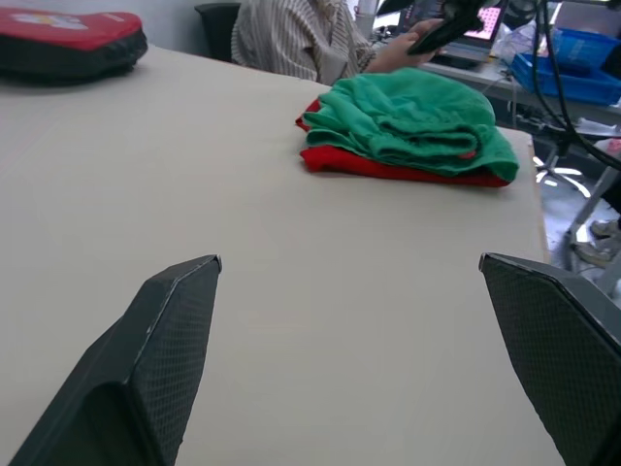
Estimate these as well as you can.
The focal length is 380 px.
Operator: From this vantage point, how far off is the surface at [191, 330]?
Robot: The depth is 7.7 cm.
Operator: Please tell me the depth of the folded red t-shirt located at [388, 172] as seen from the camera.
Robot: It's about 40.3 cm away.
Operator: If I'm looking through this camera, how far away is the surface at [462, 115]?
Robot: The surface at [462, 115] sits about 46.2 cm away.
Operator: What distance is the surface at [139, 331] from the camera at?
Robot: The camera is 6.2 cm from the surface at [139, 331].
